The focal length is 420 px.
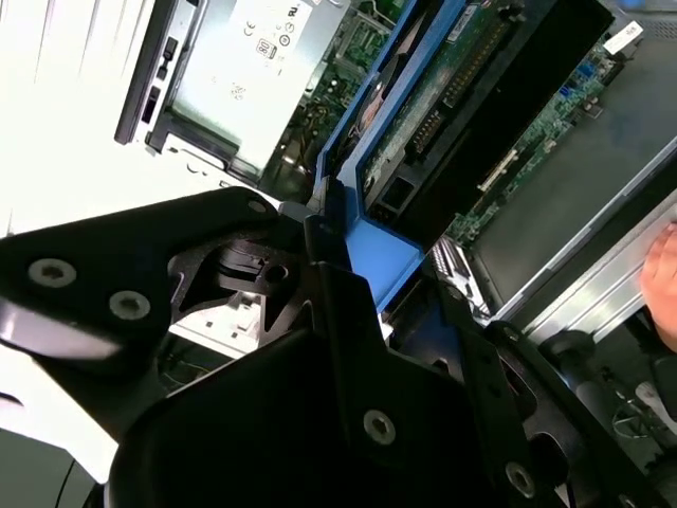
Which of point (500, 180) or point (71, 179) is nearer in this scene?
point (500, 180)

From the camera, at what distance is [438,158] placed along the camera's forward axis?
0.124 metres

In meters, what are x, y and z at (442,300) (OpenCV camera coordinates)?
(0.031, 0.014, 0.122)

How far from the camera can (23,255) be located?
0.066 m

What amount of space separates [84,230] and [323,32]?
23.4 cm

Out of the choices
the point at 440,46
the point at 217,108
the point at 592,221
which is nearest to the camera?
the point at 440,46

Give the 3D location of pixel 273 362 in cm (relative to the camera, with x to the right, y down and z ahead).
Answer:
(-1.2, 2.0, 7.6)

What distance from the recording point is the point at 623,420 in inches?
69.79

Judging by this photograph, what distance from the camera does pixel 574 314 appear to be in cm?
57.2

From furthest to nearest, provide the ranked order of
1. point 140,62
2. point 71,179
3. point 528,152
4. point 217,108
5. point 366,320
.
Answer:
point 71,179
point 528,152
point 217,108
point 140,62
point 366,320

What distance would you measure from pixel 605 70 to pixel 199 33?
1.215ft

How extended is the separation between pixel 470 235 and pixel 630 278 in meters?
0.237

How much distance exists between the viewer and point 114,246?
0.076 metres

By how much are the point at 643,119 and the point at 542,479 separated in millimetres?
386

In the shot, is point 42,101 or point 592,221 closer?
point 592,221

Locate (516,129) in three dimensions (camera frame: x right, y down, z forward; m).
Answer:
(0.050, -0.034, 0.117)

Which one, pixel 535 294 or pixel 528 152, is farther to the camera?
pixel 528 152

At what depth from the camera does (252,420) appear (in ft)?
0.213

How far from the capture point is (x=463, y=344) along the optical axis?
0.331 ft

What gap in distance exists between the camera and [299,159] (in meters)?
0.421

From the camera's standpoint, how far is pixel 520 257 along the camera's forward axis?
0.401m

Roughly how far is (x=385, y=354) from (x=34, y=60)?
20.26 inches
